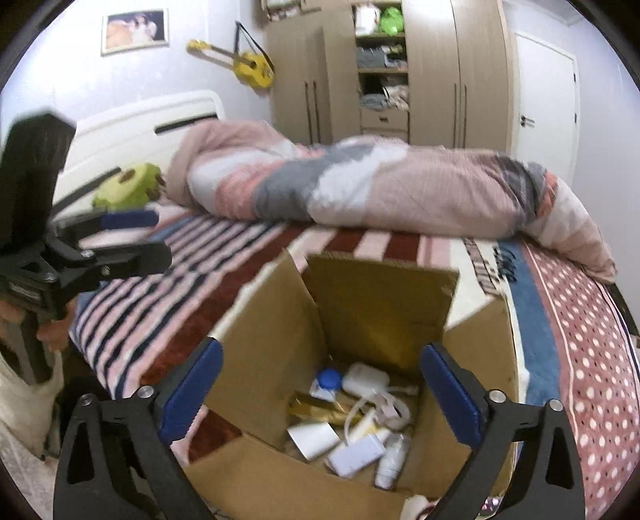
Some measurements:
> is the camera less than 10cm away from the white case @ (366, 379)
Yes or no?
no
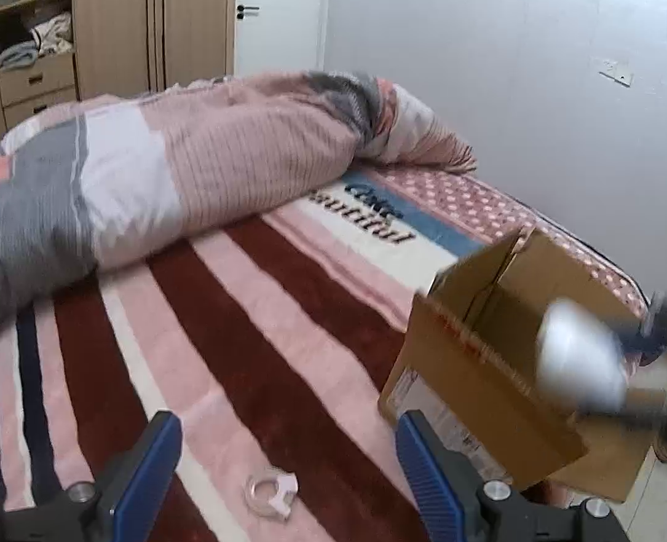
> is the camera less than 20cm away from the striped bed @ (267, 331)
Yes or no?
no
